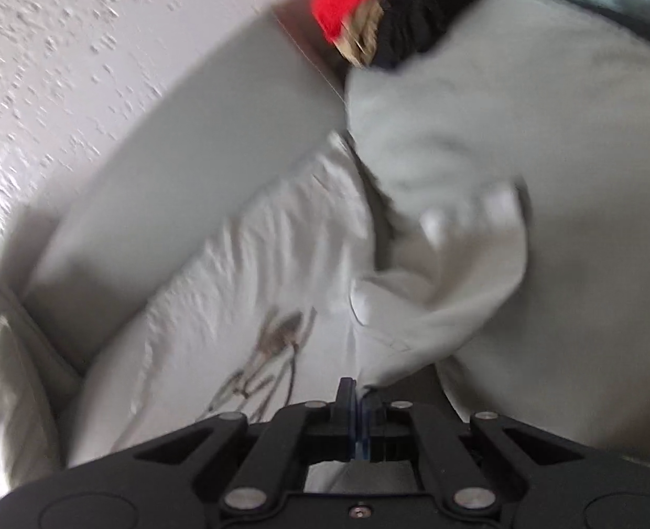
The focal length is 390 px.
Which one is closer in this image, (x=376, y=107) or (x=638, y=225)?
(x=638, y=225)

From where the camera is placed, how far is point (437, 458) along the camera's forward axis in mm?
65

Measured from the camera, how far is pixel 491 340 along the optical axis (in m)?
0.196

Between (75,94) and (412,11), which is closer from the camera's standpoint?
(412,11)

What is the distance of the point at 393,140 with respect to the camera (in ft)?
1.229

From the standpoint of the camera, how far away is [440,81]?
1.089 feet

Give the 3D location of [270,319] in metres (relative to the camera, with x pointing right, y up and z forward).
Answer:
(-0.058, -0.057, 0.404)

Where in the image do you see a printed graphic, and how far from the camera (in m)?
(271, 351), 0.366 m

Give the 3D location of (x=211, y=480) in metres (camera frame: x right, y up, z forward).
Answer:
(-0.023, -0.041, 0.064)

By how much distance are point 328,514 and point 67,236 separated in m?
0.863

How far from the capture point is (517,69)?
0.256 meters

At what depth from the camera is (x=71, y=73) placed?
0.576 metres

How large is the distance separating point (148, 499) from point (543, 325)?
18.8cm

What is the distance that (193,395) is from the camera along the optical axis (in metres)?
0.417

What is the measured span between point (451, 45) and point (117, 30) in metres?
0.590

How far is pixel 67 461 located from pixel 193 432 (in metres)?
0.830

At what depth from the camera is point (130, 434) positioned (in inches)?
18.45

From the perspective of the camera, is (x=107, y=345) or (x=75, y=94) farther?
(x=107, y=345)
